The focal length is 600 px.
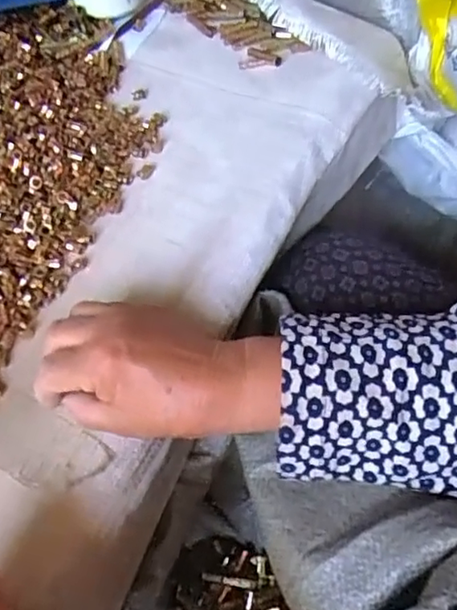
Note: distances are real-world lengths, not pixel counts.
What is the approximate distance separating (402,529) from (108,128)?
359 millimetres

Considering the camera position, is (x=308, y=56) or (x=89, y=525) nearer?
(x=89, y=525)

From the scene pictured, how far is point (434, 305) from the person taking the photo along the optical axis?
0.406m

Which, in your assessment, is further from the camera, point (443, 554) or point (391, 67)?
point (391, 67)

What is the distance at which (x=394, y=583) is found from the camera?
341 mm

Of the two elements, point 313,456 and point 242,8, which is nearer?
point 313,456

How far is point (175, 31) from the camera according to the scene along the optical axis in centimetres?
53.9

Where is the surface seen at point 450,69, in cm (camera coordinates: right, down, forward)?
(19.6, -20.7, 49.5)

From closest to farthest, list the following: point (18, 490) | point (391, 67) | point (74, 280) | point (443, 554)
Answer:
point (443, 554)
point (18, 490)
point (74, 280)
point (391, 67)

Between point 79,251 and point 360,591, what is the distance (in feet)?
0.926

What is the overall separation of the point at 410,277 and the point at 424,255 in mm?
275

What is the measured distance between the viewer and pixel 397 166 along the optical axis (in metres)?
0.612

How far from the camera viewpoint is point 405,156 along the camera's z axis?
0.597 m

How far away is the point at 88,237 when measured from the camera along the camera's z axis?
448 millimetres

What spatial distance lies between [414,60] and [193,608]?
1.622 ft

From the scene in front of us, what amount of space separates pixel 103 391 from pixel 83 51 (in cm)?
34.0

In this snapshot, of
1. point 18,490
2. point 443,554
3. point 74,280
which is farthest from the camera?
point 74,280

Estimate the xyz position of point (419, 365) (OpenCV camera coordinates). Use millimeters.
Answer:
(108, 33, 339)

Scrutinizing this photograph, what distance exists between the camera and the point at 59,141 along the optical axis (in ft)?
1.521

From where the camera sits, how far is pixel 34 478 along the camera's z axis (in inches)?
14.67

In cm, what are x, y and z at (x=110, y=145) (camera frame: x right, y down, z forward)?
(-9.6, -13.1, 47.4)

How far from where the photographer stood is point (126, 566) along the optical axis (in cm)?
37.9

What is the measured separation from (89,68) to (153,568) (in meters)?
0.403
